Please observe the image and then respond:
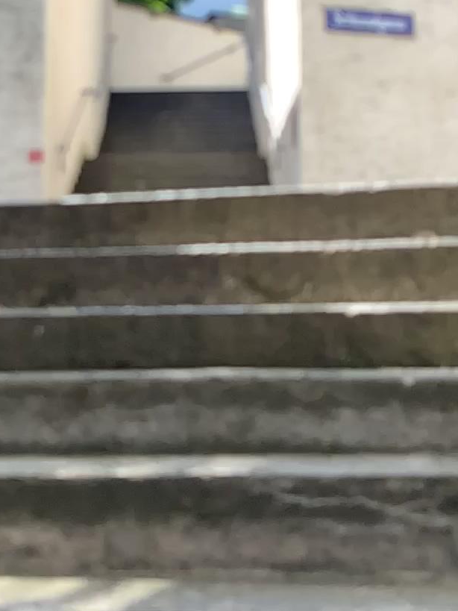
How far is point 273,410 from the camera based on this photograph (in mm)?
2337

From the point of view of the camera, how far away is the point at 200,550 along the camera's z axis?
6.51 ft

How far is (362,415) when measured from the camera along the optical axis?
7.51ft

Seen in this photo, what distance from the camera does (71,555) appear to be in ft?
6.57

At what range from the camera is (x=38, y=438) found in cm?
228

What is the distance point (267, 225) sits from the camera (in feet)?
9.93
